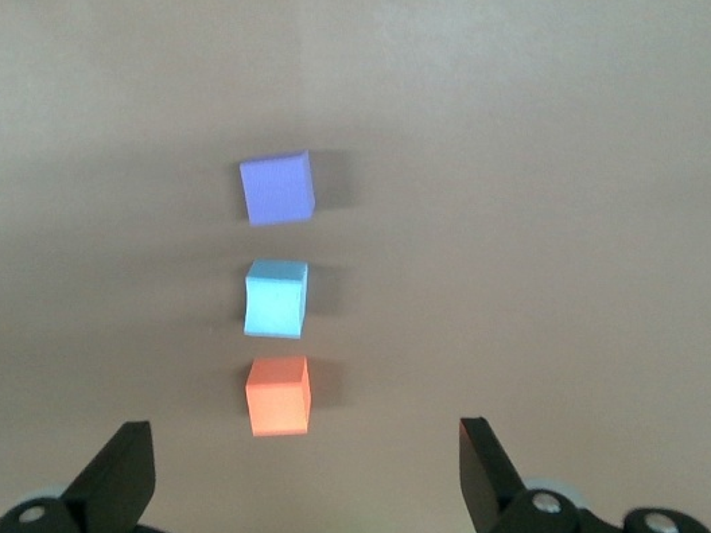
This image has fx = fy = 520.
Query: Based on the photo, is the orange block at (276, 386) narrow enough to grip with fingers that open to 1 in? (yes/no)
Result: No.
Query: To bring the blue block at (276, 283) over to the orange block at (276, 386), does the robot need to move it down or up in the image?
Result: Down.
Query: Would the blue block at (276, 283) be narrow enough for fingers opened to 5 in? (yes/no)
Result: Yes.
